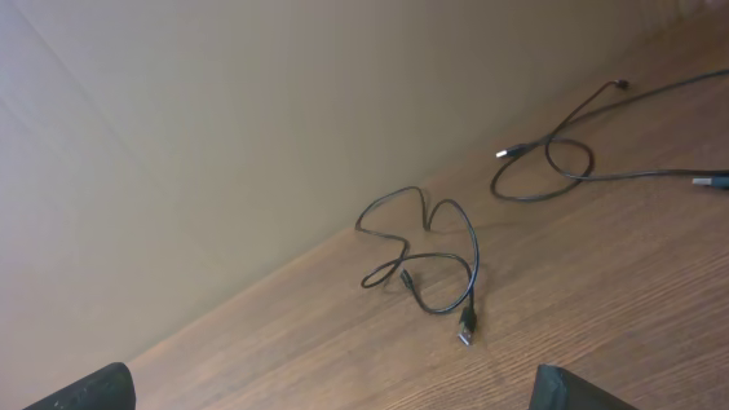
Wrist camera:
- Approach-axis distance from fingertips to the small plug at (467, 316), please. (Unit: m) Number only.
= 0.213
- What lateral correction lines the TCP up with the small plug at (467, 316) (m)?
= 0.104 to the right
